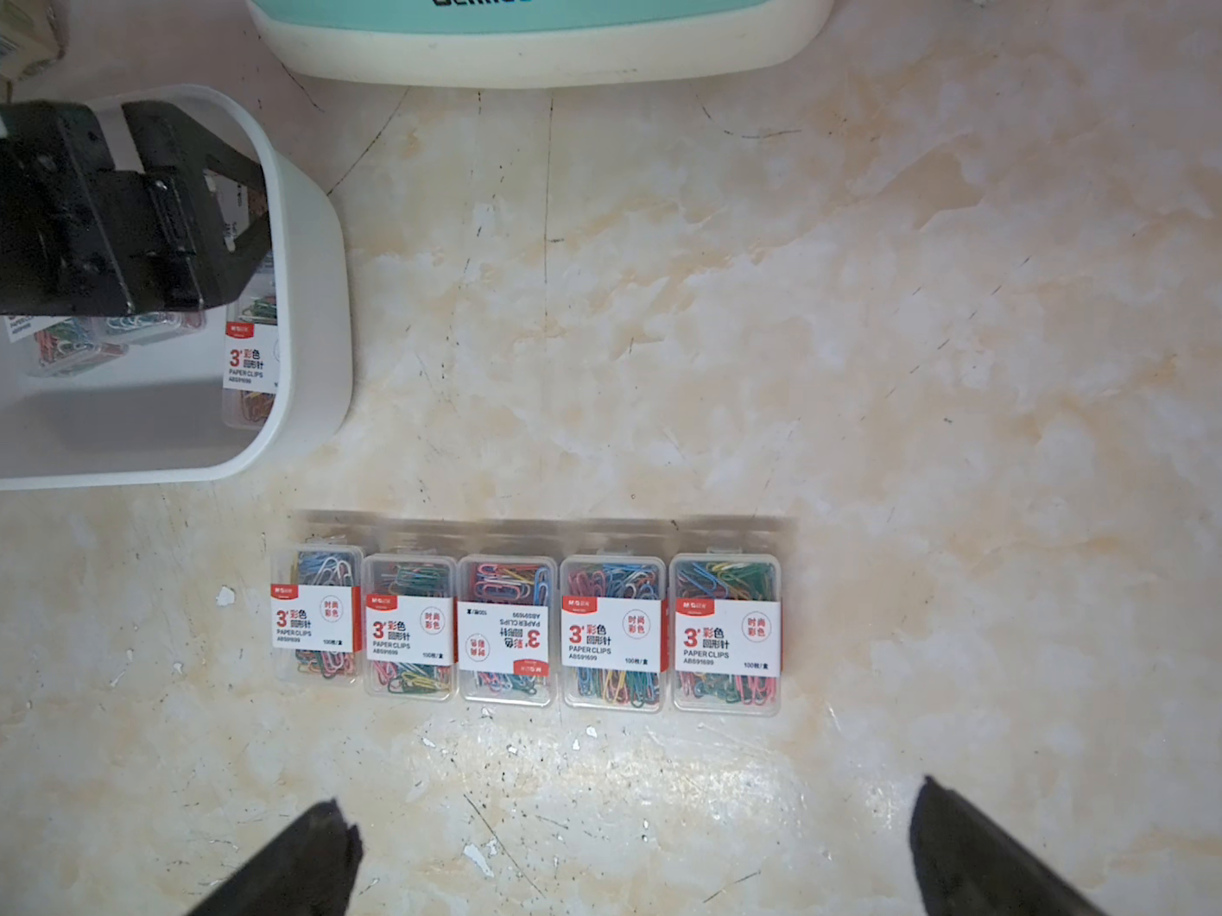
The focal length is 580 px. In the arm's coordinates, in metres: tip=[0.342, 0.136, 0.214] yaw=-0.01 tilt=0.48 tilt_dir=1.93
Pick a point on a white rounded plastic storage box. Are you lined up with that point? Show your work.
White rounded plastic storage box: at (112, 426)
Going straight down, the gripper lands at: (706, 612)
Error right in the picture ≈ -0.356 m
Error up in the picture ≈ 0.085 m
Picture right, in the arm's axes = (cos(yaw), sin(yaw)) = (cos(-0.01), sin(-0.01)) = (1.000, -0.010)
Picture up, in the arm's axes = (-sin(yaw), cos(yaw)) = (0.010, 1.000)
Move = error right * picture right + error up * picture up = -0.356 * (1.000, -0.010) + 0.085 * (0.010, 1.000) = (-0.355, 0.089) m
New position = tip + move = (0.342, 0.136) + (-0.355, 0.089) = (-0.013, 0.225) m
Length of the move = sqrt((-0.355)^2 + 0.089^2) = 0.366 m
Lined up (within 0.02 m)? 0.366 >= 0.02, so no
